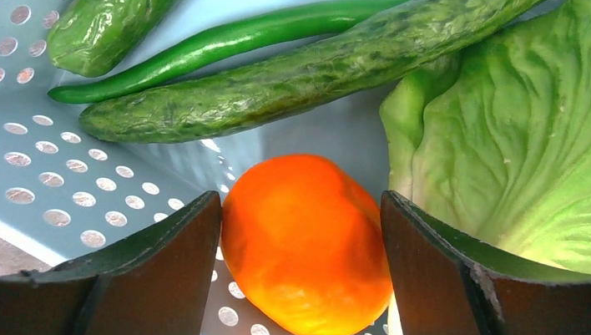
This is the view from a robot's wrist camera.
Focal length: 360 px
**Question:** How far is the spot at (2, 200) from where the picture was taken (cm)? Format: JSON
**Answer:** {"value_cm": 13.8}

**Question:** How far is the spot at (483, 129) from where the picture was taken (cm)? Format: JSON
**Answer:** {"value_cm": 12.7}

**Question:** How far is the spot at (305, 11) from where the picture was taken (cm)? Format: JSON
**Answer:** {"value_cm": 15.9}

